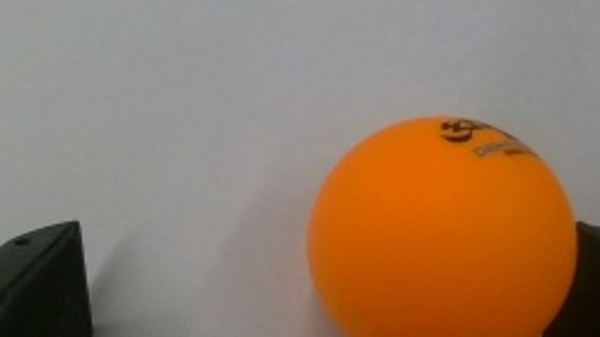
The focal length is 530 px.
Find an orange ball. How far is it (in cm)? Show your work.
Position in the image: (442, 225)
Edge pixels: (309, 244), (574, 244)
Size in pixels = 574 - 309 = 265 px
True size ≈ 3.7 cm
Distance = focal length × true size / size in pixels = 530 × 3.7 / 265 = 7.4 cm
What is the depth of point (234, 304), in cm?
10.1
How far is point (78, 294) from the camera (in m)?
0.085
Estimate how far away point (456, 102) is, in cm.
12.0
